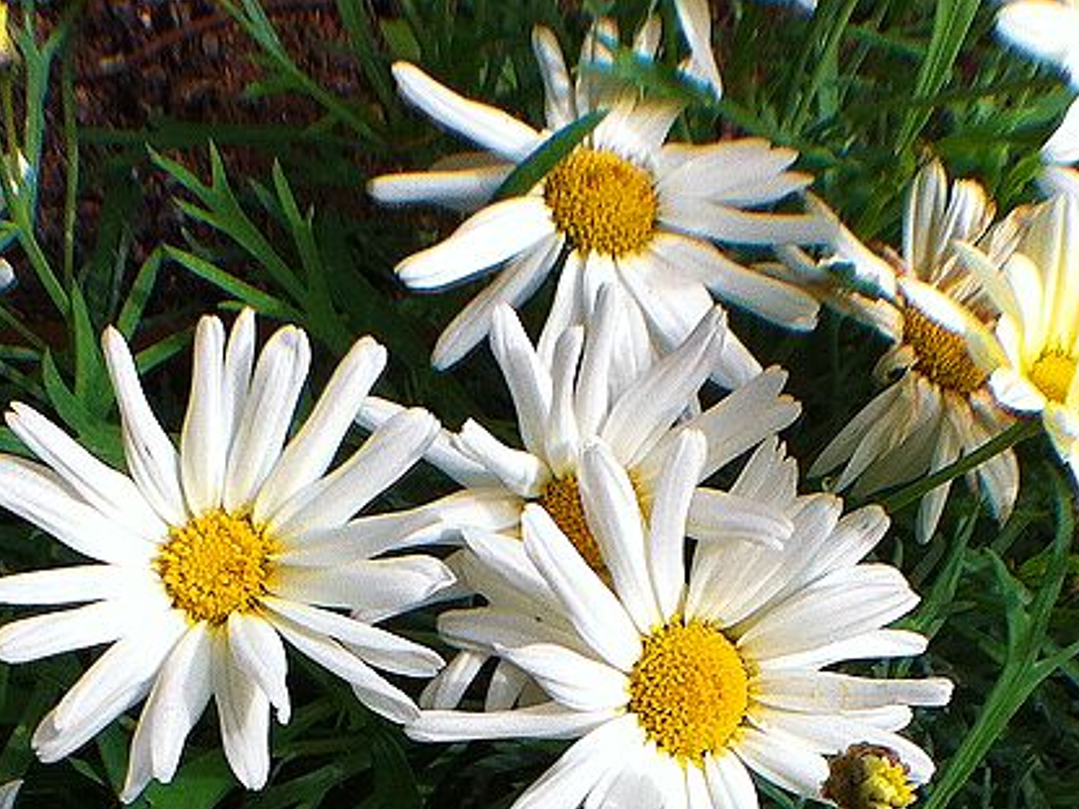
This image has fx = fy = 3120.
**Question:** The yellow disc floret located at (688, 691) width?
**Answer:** 1.6cm

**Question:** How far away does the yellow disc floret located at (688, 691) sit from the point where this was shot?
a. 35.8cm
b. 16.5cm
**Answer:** a.

